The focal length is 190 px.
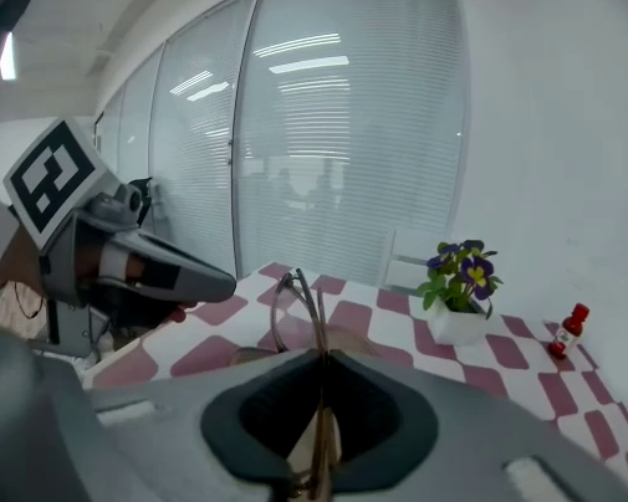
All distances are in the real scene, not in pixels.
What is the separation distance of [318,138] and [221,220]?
73.9 cm

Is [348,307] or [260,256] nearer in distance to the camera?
[348,307]

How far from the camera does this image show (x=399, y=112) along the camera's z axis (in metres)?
0.598

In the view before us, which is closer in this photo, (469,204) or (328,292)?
(328,292)

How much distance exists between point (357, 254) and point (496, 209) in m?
0.607

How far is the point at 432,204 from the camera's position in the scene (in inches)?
25.57

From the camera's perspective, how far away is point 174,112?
3.365 ft

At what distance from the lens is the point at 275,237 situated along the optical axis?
3.216 ft

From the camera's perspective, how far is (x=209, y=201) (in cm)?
109.3

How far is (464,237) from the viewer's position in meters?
0.606

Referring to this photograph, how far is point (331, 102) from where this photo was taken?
0.685 m

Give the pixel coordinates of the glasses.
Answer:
(296, 314)

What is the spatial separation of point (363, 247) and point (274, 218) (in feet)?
1.552

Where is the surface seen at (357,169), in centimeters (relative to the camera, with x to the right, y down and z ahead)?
(17.6, -33.8, 72.9)

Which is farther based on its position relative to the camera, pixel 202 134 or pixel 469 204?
pixel 202 134

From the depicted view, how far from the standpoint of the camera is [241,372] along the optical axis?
0.072m

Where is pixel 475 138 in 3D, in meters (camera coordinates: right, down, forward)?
(0.587, -0.426, 0.495)

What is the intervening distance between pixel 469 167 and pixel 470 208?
6.12 inches
